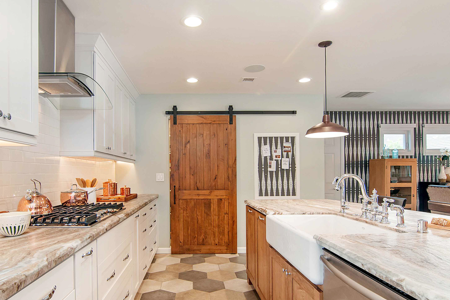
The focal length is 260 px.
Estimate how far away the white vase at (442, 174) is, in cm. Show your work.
Edge pixels: (442, 165), (442, 182)
Real size ≈ 34.7 cm
Size in the image = 182 - 165 = 17 px
Depth = focal length * real size / size in the image = 260 * 34.7 / 17 = 530.7 cm
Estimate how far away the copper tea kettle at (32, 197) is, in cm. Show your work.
Edge pixels: (16, 209), (53, 208)
Real size ≈ 24.3 cm
Size in the image = sqrt((53 - 16)^2 + (209 - 208)^2) = 37 px
Depth = focal length * real size / size in the image = 260 * 24.3 / 37 = 170.8 cm
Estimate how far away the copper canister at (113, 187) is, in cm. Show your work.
Edge pixels: (110, 179), (110, 196)
Real size ≈ 19.8 cm
Size in the image = 196 - 179 = 17 px
Depth = focal length * real size / size in the image = 260 * 19.8 / 17 = 302.8 cm
